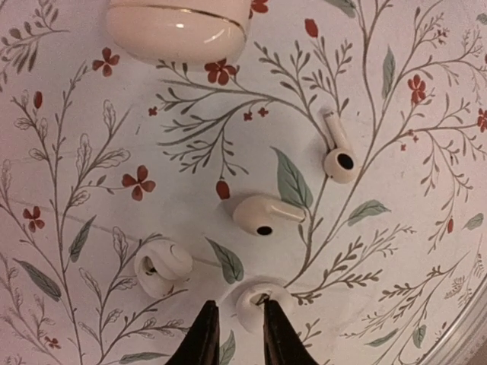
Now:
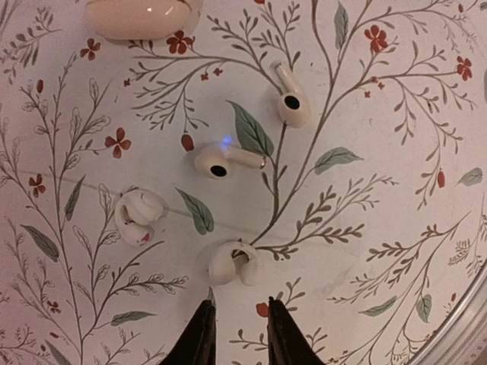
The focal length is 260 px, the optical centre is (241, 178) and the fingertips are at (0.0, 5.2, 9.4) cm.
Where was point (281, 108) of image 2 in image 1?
[329, 162]
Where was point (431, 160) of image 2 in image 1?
[445, 209]
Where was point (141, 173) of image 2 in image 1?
[166, 220]
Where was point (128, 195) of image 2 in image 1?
[153, 245]
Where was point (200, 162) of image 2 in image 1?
[243, 218]
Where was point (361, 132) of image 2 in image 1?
[392, 185]
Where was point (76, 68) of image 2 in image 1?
[86, 84]
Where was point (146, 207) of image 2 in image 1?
[176, 262]
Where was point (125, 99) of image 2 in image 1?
[150, 132]
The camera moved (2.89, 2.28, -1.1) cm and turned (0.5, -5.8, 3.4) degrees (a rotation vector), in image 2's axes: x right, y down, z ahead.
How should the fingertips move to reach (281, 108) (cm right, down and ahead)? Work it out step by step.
Same point in image 1: (329, 162)
Lens distortion: small
Without the rotation = (329, 162) rotated by (-0.5, 5.8, -3.4) degrees = (358, 157)
Parallax in x = 358 - 281 = 77 px
Pixels from centre = 358 - 241 = 117 px
Depth = (focal length * move right - pixels from centre * move ahead) / parallax = (260 * 2.89 - 117 * (-1.1)) / 77 = (751.4 - (-128.7)) / 77 = 880.1 / 77 = 11.4 cm
Right of the camera = (x - centre x) * depth / focal length = (281 - 241) * 11.4 / 260 = 1.8 cm
Down from the camera = (y - centre y) * depth / focal length = (108 - 178) * 11.4 / 260 = -3.1 cm
From the fingertips = (right, down, depth) - fingertips = (1.8, -3.1, 11.4) - (0.0, 5.2, 9.4) = (1.8, -8.3, 2.0) cm
Would the fingertips close on that exact spot? no
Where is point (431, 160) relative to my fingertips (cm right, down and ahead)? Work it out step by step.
Same point in image 1: (445, 209)
Lens distortion: too large to triangulate
Depth: about 12.4 cm
Right of the camera: about 11.1 cm
Down from the camera: about -1.1 cm
From the fingertips = (right, down, depth) - fingertips = (11.1, -1.1, 12.4) - (0.0, 5.2, 9.4) = (11.1, -6.3, 3.0) cm
Would the fingertips close on that exact spot? no
